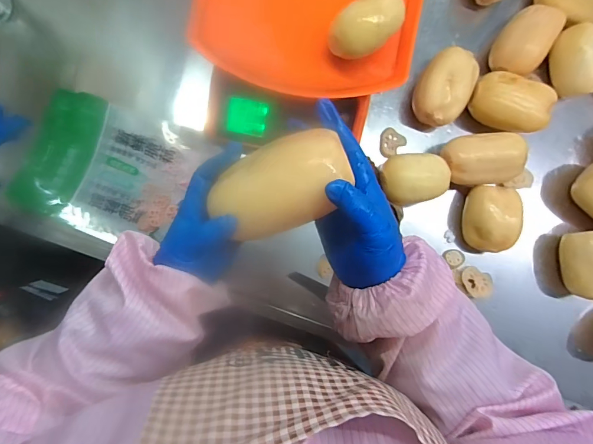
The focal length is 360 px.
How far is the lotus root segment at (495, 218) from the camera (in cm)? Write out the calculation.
Edges: (491, 185), (491, 253)
Real size ≈ 10.6 cm
Size in the image = 253 − 185 = 68 px
Distance from the camera = focal length × real size ÷ size in the image = 360 × 10.6 ÷ 68 = 56.1 cm
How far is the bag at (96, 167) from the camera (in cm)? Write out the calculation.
Edges: (33, 140), (180, 202)
Real size ≈ 25.2 cm
Size in the image = √((180 − 33)² + (202 − 140)²) = 160 px
Distance from the camera = focal length × real size ÷ size in the image = 360 × 25.2 ÷ 160 = 56.7 cm
